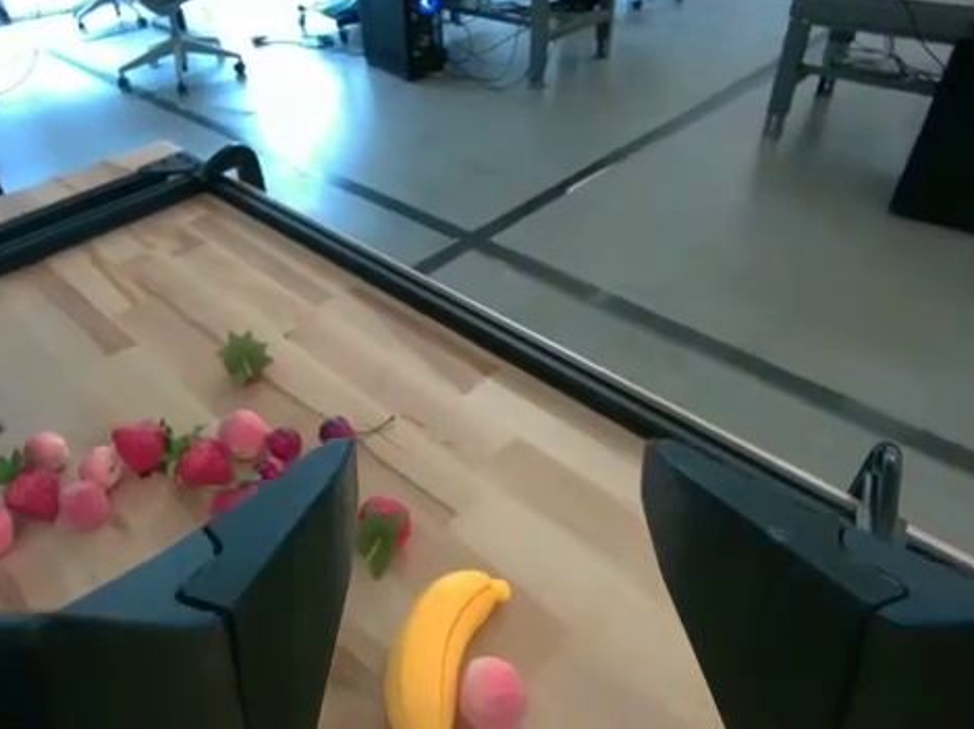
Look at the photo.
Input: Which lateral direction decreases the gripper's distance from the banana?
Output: left
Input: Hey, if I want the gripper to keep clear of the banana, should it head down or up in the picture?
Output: up
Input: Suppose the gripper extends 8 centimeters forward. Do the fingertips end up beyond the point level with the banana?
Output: no
